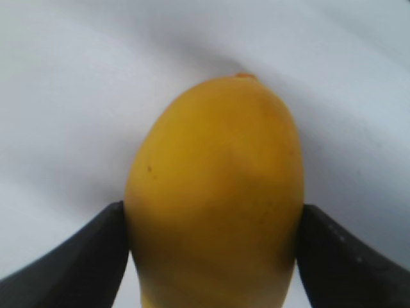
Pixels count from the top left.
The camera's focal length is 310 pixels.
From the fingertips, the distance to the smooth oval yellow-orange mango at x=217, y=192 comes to 3.4 cm.
